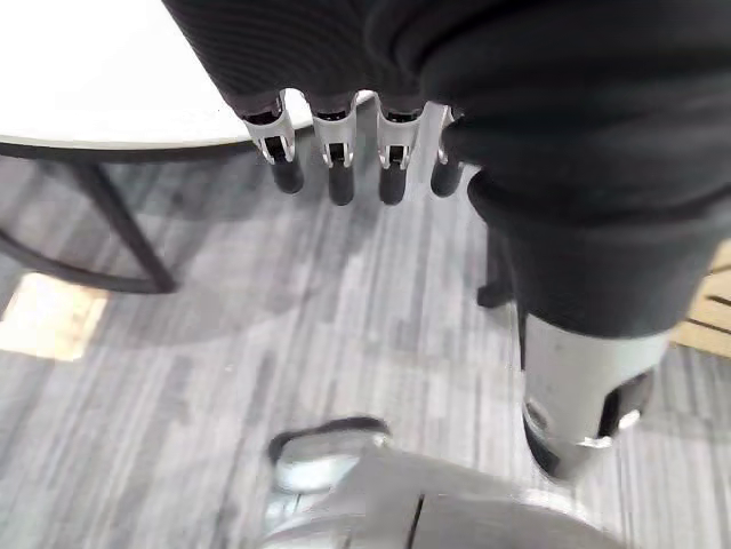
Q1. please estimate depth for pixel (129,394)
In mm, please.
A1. 494 mm

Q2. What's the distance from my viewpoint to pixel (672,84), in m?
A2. 0.048 m

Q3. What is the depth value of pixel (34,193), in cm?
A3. 52.6 cm

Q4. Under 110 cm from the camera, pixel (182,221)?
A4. Yes

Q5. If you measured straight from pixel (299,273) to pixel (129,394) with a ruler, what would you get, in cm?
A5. 30.4 cm

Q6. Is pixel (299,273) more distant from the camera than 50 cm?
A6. Yes

